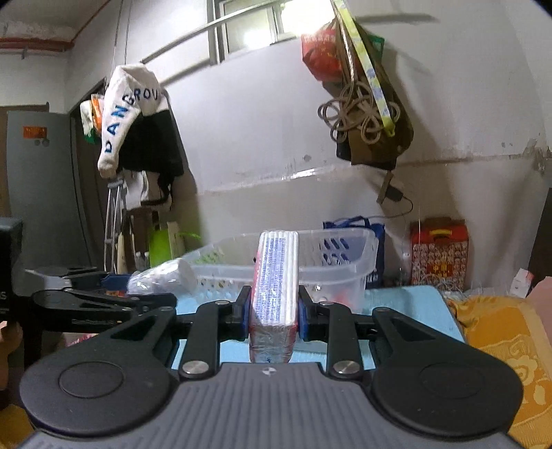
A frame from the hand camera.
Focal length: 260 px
depth of pixel 437,224 - 925 mm
distant one of pixel 384,267, pixel 106,244 - Pixel 106,244
distance from camera to pixel 372,293 - 449 mm
